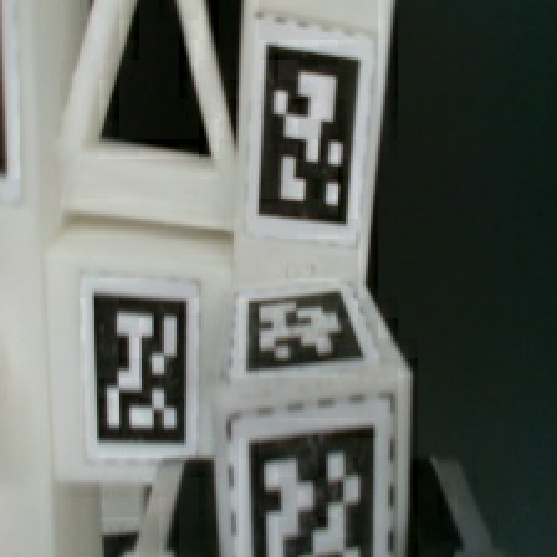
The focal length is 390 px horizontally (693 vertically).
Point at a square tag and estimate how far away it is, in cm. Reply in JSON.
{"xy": [140, 336], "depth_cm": 8.7}
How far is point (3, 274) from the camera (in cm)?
8.2
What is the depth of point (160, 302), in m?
0.086
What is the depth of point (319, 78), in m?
0.080
